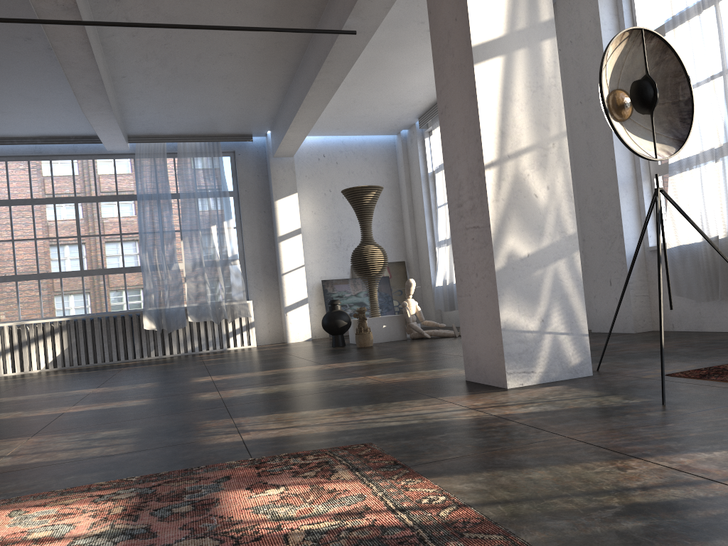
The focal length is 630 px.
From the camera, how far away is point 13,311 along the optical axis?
10693 mm

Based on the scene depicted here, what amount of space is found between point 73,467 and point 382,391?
74.6 inches

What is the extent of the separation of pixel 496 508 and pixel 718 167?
15.8 feet

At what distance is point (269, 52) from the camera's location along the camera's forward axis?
821 cm

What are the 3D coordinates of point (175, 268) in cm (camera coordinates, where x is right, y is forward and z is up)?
(-385, 1124, 33)

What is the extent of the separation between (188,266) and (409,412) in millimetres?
8957

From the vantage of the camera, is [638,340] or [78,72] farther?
[78,72]

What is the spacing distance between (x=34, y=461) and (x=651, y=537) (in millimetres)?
2707

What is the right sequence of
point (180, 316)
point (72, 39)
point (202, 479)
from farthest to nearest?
1. point (180, 316)
2. point (72, 39)
3. point (202, 479)

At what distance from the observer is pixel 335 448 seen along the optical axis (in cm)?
250

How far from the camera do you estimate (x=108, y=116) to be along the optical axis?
8.70 metres

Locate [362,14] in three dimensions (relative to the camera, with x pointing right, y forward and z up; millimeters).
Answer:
(-282, 6316, 2731)

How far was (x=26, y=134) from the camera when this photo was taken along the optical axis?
10.5m

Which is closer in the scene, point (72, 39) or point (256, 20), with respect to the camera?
point (72, 39)

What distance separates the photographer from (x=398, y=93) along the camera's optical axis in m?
10.3

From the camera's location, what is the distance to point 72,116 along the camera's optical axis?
388 inches

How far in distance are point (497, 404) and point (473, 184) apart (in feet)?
4.53

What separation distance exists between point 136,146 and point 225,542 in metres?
11.0

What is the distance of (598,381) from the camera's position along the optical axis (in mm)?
3580

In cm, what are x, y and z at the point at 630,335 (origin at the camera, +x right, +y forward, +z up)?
(239, 628, -48)

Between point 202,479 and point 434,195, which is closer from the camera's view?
point 202,479

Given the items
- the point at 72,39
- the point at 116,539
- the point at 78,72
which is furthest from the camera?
the point at 78,72

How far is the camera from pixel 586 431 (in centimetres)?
241
